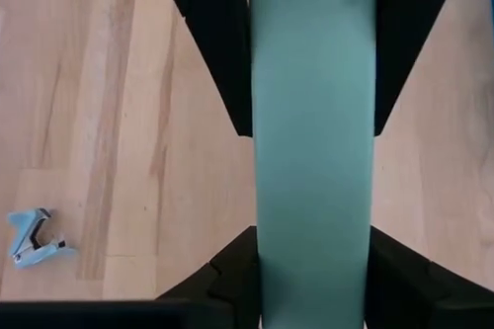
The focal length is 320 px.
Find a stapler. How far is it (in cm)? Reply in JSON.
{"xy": [29, 252], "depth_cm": 27.3}
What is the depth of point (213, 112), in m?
0.308
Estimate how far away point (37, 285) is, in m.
0.282
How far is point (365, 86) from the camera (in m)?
0.071
